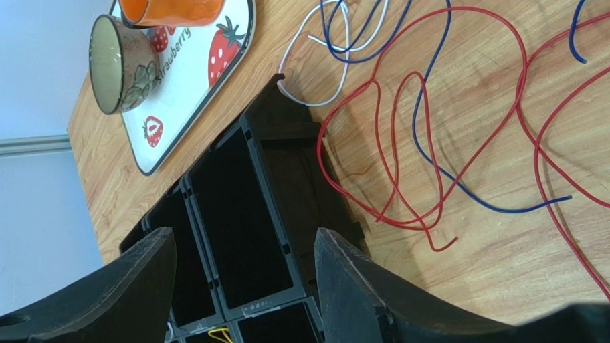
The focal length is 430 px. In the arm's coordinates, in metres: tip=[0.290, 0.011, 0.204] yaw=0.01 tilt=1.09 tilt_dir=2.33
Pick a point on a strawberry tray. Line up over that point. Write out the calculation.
Strawberry tray: pixel (201, 51)
Where the gripper would land: (496, 178)
Offset right in the picture ≈ -0.332 m
Offset up in the picture ≈ 0.108 m
Picture right, in the arm's axes = (cos(yaw), sin(yaw)) = (cos(0.01), sin(0.01)) = (1.000, 0.010)
Picture up, in the arm's axes = (-sin(yaw), cos(yaw)) = (-0.010, 1.000)
Move = offset right × picture right + offset up × picture up = -0.332 × (1.000, 0.010) + 0.108 × (-0.010, 1.000) = (-0.333, 0.105) m
Target = tip + move = (0.290, 0.011) + (-0.333, 0.105) = (-0.043, 0.116) m
Distance to move = √((-0.333)² + 0.105²) = 0.349 m
Lined up before moving (within 0.02 m)? 0.349 ≥ 0.02, so no
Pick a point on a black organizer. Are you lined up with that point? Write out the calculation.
Black organizer: pixel (246, 207)
Where the gripper would land: (496, 178)
Offset right in the picture ≈ -0.221 m
Offset up in the picture ≈ -0.055 m
Picture right, in the arm's axes = (cos(yaw), sin(yaw)) = (cos(0.01), sin(0.01)) = (1.000, 0.010)
Picture up, in the arm's axes = (-sin(yaw), cos(yaw)) = (-0.010, 1.000)
Move = offset right × picture right + offset up × picture up = -0.221 × (1.000, 0.010) + (-0.055) × (-0.010, 1.000) = (-0.220, -0.057) m
Target = tip + move = (0.290, 0.011) + (-0.220, -0.057) = (0.070, -0.046) m
Distance to move = √((-0.220)² + (-0.057)²) = 0.227 m
Lined up (within 0.02 m)? 0.227 ≥ 0.02, so no
